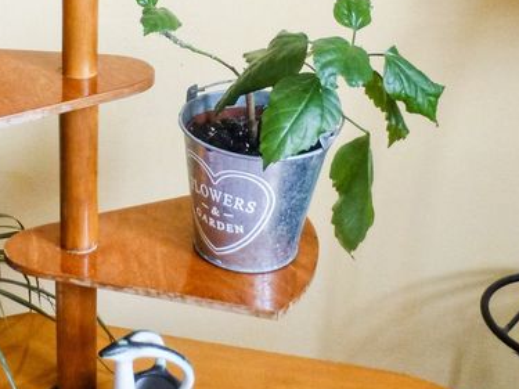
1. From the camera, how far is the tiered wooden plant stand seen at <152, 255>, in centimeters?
It's about 108.2 cm away.
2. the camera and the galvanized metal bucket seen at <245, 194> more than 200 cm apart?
No
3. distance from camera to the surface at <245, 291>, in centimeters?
The camera is 102.8 cm from the surface at <245, 291>.
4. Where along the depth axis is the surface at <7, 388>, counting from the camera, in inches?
It's roughly 46.2 in from the lens.
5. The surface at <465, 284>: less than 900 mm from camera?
No
